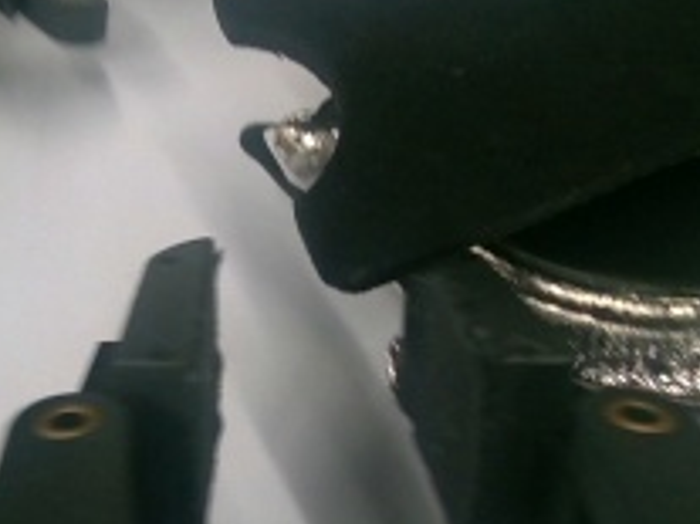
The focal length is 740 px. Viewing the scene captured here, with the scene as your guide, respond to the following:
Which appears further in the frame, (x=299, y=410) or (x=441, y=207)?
(x=299, y=410)

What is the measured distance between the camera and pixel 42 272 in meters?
0.154

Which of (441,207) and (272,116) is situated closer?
(441,207)

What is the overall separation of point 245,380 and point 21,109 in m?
0.107

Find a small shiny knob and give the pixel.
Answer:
(302, 153)

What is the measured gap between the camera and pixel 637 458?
2.55 inches

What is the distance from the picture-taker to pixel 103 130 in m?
0.175

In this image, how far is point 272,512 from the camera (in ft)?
0.390

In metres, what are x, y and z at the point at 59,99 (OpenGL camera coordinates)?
(-0.077, 0.043, -0.185)

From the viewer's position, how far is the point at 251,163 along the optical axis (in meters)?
0.160

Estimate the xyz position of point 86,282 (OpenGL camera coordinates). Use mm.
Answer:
(-56, -4, -151)

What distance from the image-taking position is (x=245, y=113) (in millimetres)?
169

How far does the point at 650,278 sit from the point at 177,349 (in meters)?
0.062

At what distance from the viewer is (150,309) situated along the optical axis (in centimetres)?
8.1

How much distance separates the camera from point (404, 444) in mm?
122

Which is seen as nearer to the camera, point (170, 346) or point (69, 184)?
point (170, 346)

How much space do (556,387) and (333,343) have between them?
0.066 meters

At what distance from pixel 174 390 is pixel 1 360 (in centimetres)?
9.2
